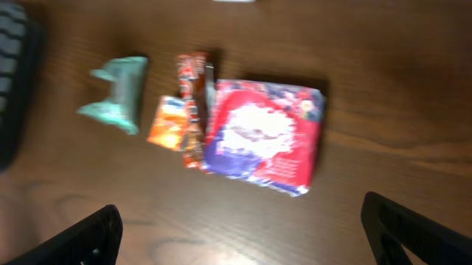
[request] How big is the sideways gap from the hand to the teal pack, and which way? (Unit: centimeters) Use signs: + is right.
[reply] -18.2
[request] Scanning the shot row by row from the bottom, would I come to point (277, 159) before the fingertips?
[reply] no
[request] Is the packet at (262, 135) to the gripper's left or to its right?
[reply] right
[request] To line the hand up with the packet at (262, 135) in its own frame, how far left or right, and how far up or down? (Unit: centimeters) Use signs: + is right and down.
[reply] 3.2, 4.6
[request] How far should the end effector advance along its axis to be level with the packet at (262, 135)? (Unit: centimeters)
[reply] 17.5
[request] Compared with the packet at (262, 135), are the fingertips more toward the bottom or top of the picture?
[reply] bottom
